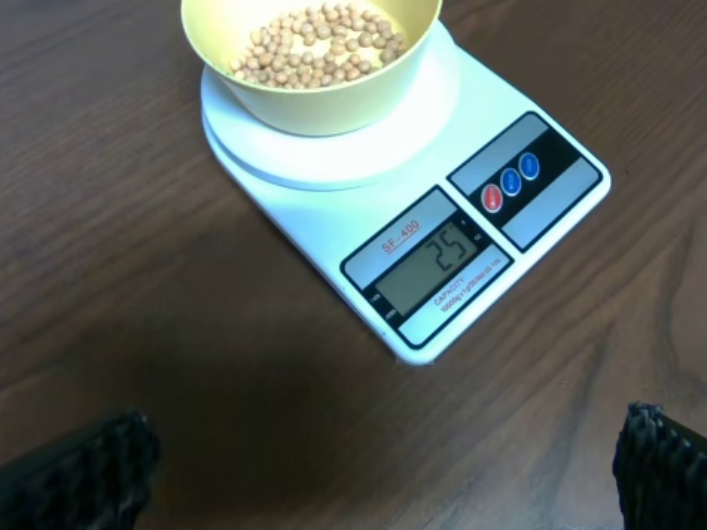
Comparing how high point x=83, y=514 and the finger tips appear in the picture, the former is lower.
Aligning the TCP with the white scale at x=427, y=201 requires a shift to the right.
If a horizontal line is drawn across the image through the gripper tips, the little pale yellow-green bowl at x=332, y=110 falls above it.
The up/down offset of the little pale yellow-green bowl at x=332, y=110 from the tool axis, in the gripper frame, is 4.0 centimeters up.
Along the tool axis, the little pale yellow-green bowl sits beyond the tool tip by 15.7 centimeters.
